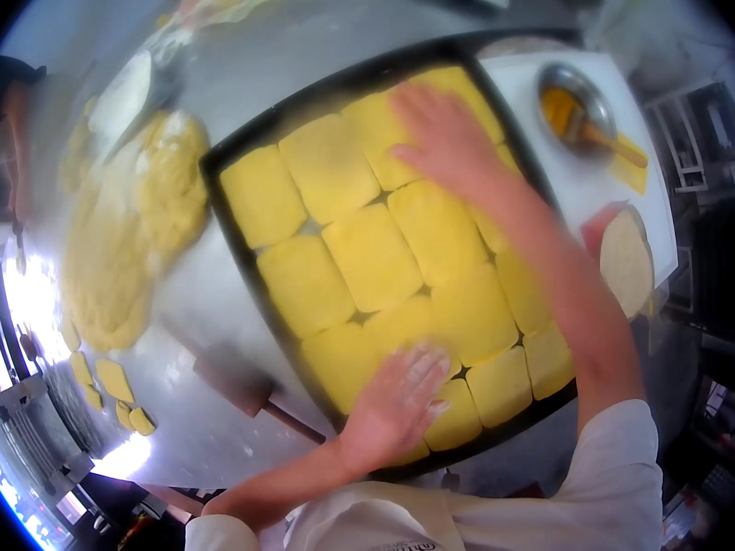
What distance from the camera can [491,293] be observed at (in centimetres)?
35.9

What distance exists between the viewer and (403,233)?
14.05 inches

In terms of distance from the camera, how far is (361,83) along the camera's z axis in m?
0.311

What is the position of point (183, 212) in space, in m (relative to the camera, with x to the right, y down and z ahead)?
(-0.268, -0.090, 0.341)

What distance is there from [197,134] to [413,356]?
0.438 m

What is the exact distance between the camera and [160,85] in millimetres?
323

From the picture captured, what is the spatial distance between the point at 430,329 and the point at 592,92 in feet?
1.879

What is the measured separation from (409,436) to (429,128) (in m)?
0.363

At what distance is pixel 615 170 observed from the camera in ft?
1.213

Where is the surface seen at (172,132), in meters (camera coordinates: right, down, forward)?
(-0.298, -0.215, 0.311)

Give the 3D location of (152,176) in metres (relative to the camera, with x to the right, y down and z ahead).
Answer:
(-0.321, -0.145, 0.311)

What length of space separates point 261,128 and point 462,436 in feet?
1.786

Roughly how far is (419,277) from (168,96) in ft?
1.778

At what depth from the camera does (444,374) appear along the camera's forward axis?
11.33 inches

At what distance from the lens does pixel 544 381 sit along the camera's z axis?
1.220 feet

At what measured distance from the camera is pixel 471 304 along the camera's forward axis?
36.3cm

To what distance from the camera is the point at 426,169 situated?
0.330m

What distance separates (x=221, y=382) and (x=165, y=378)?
0.189m
